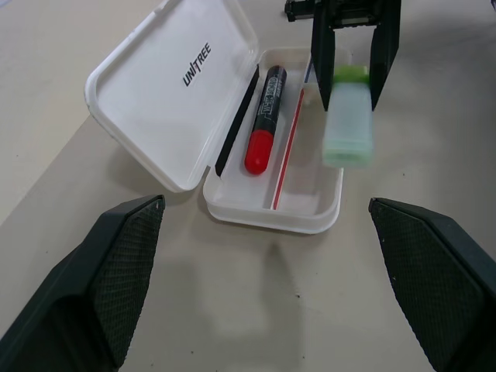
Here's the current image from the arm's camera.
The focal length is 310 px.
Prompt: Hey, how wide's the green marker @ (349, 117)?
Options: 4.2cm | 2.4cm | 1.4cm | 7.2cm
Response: 2.4cm

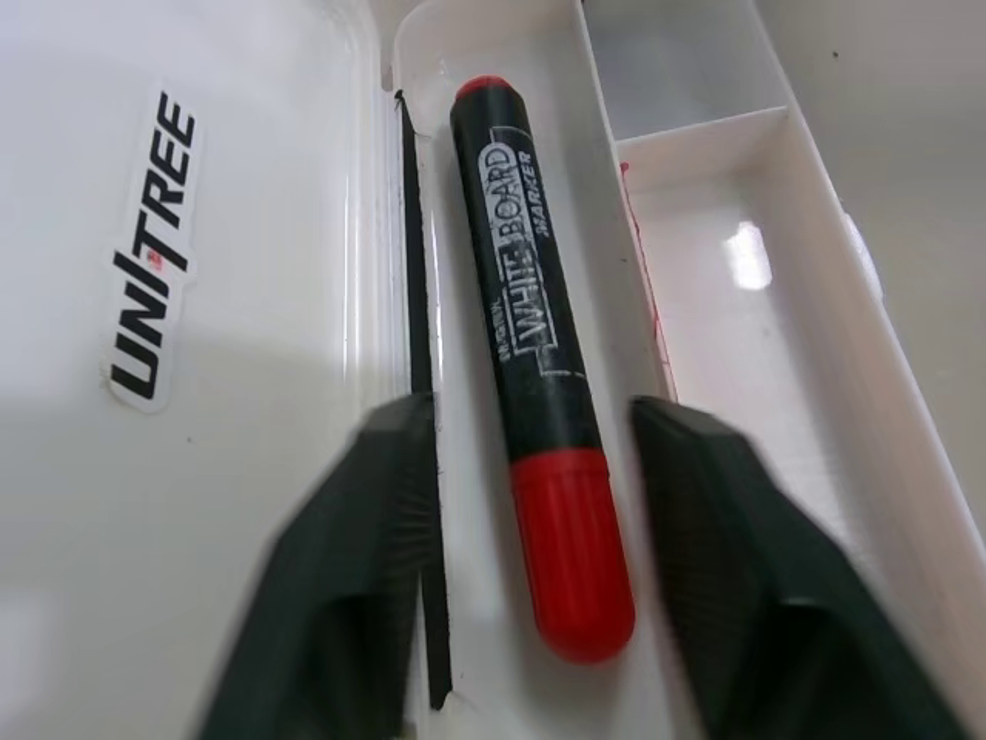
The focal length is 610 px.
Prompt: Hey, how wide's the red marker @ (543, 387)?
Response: 1.5cm.

